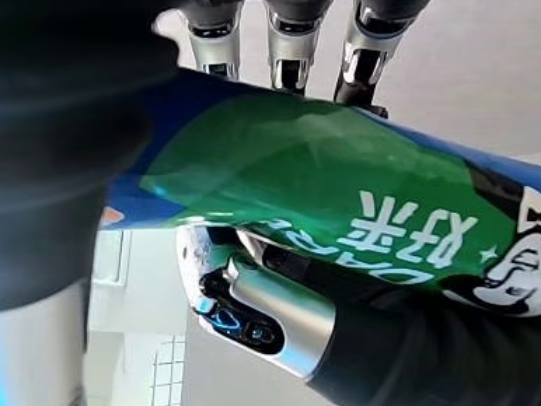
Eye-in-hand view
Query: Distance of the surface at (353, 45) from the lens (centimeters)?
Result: Approx. 17 cm
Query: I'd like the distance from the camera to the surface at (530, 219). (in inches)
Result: Approx. 5 in
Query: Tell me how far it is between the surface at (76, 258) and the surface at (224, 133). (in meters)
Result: Approx. 0.05 m
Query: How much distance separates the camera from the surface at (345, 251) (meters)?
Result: Approx. 0.13 m
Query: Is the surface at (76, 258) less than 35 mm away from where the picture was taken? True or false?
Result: False
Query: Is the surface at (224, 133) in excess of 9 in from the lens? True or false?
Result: False
